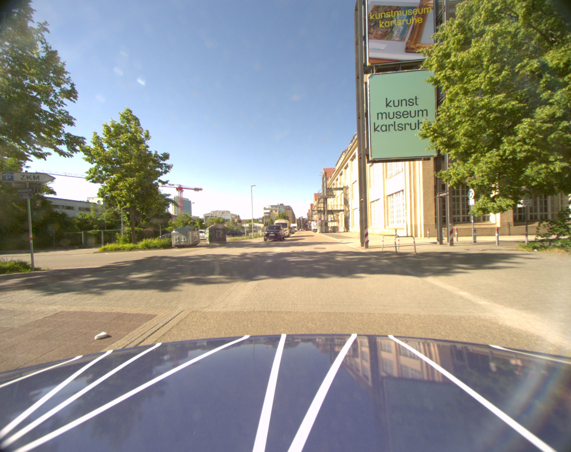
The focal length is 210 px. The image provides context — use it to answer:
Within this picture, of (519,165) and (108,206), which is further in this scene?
(108,206)

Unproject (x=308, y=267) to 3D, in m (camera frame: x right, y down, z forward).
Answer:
(0.90, 1.65, 8.15)

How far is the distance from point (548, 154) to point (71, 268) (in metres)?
18.8

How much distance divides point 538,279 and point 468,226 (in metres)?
15.1

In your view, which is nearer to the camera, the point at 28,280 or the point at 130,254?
the point at 28,280

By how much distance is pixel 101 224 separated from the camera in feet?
114

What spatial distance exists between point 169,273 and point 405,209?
1983 centimetres

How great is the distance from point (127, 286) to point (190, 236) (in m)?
10.1

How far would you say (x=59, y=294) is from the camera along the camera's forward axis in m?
5.14

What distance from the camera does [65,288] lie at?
18.3ft

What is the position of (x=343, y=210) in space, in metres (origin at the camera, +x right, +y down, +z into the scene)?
(13.80, -3.55, 49.86)

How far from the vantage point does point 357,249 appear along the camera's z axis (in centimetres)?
1364

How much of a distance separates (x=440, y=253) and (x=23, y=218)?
4112 centimetres

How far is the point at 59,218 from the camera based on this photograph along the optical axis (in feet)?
91.4

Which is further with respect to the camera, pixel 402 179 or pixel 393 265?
pixel 402 179

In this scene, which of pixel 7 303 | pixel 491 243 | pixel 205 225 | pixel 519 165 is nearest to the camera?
pixel 7 303

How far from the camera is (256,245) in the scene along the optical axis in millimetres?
17475

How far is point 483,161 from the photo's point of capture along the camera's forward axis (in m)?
8.32

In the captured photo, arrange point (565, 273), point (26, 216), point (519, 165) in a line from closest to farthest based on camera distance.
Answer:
point (565, 273) < point (519, 165) < point (26, 216)

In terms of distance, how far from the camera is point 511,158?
767 cm

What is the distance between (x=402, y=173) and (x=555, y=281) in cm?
1745

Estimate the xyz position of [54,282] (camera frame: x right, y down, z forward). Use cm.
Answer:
(-712, 173, 635)

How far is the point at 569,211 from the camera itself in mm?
7814
